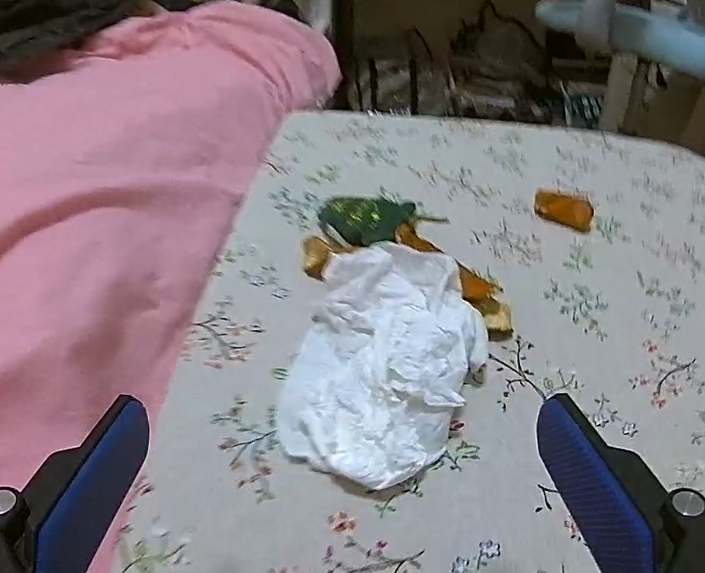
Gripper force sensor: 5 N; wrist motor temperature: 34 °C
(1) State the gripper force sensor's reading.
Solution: The gripper force sensor reads 5 N.
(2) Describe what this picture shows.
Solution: A gripper's two blue-padded fingers reach over a floral-patterned surface holding a crumpled white tissue and some green and orange-gold wrappers, with pink fabric alongside.
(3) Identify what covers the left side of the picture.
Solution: It is a pink piece of bedding or cloth.
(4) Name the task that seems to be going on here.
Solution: Clearing litter off a table
(5) how far away is the green wrapper located at (367, 217) from the camera in this shot
Report lengths in mm. Leave out the unit.
Solution: 313
